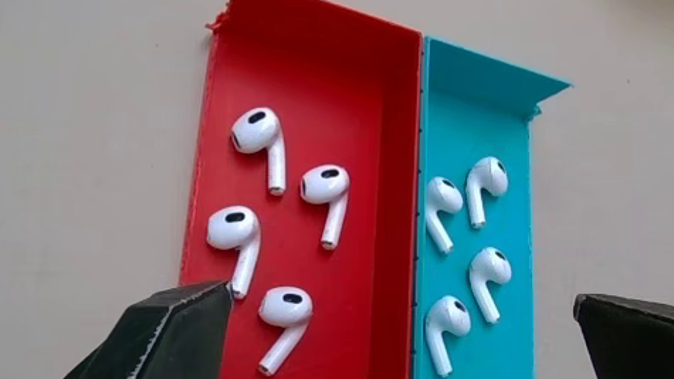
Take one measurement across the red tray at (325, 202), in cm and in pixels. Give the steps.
Actual size: about 7.9 cm
Edges: (192, 198), (414, 206)
Size in pixels = sqrt((414 - 192)^2 + (206 - 198)^2) = 222 px
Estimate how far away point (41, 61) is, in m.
0.189
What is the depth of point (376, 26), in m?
0.210
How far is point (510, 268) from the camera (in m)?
0.237
